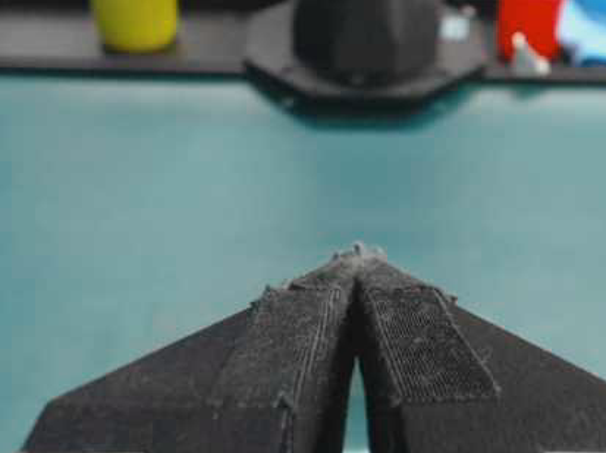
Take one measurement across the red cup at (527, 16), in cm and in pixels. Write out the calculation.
Actual size ≈ 5.7 cm
Edge pixels: (499, 12), (557, 21)
Size in the image = √((557 − 499)² + (21 − 12)²) = 59 px
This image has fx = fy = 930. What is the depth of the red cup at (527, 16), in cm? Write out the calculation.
Depth = focal length × actual size ÷ size in the image = 930 × 5.7 ÷ 59 = 89.8 cm
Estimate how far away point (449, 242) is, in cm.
67.2
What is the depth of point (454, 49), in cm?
91.3
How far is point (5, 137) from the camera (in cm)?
81.0
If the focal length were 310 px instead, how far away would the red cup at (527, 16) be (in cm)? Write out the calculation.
Depth = focal length × actual size ÷ size in the image = 310 × 5.7 ÷ 59 = 29.9 cm
